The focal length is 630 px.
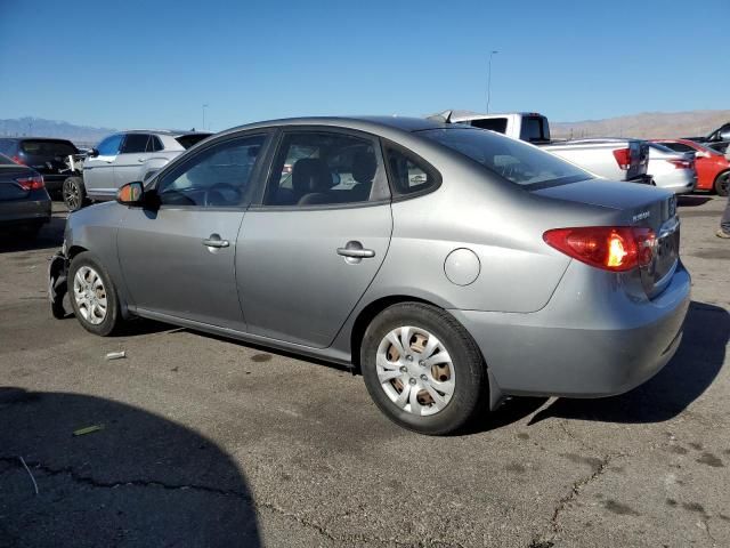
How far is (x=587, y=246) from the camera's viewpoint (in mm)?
2863

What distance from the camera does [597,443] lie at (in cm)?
326

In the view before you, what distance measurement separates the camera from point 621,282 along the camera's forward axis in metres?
2.90

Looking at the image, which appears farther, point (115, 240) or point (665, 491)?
point (115, 240)

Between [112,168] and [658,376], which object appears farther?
[112,168]

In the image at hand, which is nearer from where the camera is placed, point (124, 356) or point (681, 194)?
point (124, 356)

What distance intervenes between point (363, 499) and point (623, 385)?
1.32 meters

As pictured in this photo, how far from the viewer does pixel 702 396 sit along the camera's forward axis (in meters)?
3.79

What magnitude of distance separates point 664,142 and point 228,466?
18358mm

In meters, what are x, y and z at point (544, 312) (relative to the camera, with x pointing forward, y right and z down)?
(2.89, 0.82, 0.17)

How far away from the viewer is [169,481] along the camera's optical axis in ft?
9.68

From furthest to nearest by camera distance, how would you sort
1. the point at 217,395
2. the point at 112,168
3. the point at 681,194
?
the point at 681,194 → the point at 112,168 → the point at 217,395

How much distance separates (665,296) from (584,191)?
67cm

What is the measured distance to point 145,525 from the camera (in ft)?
8.57

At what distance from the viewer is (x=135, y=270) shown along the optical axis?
4652 millimetres

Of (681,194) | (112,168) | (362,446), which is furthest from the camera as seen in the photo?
(681,194)

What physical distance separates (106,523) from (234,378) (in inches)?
64.5

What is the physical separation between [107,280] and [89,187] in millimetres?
10586

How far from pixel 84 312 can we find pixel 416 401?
3.16 meters

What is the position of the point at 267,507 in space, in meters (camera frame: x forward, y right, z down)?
(2.73, -0.42, 1.01)

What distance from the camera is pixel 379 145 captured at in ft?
11.6

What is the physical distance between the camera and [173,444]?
3305 millimetres

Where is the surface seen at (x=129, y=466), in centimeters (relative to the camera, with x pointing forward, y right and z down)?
(309, -115, 94)
